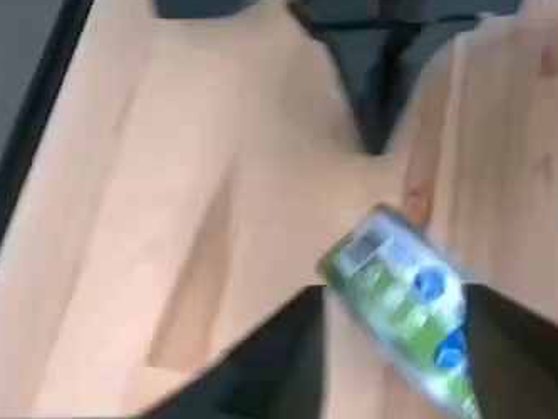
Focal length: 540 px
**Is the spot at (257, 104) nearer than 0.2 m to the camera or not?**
No

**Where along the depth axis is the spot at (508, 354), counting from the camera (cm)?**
About 7.8 cm from the camera.

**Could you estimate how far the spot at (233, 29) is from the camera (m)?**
Approximately 0.327 m.

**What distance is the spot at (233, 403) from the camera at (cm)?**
6.2 cm.

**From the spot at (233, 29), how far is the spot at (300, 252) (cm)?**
Somewhere around 14.5 cm.

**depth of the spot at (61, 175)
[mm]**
The spot at (61, 175) sits about 325 mm away.

